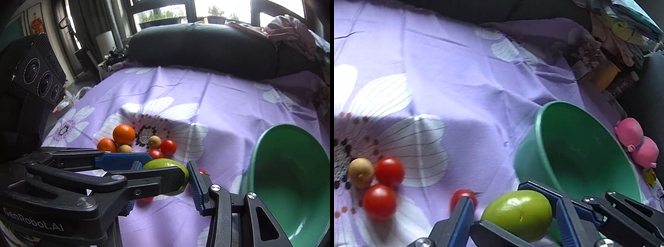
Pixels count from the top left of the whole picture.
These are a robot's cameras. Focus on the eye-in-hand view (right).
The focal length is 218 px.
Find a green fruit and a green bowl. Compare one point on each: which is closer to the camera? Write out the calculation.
Green fruit: pixel (517, 214), depth ~ 12.0 cm
Green bowl: pixel (581, 150), depth ~ 36.2 cm
Comparison: 12.0 < 36.2
Closer to the camera: green fruit
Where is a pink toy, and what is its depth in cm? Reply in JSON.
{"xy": [637, 143], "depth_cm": 59.1}
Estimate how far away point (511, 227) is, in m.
0.12
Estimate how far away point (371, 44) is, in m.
0.24
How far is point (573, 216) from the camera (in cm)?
9.8
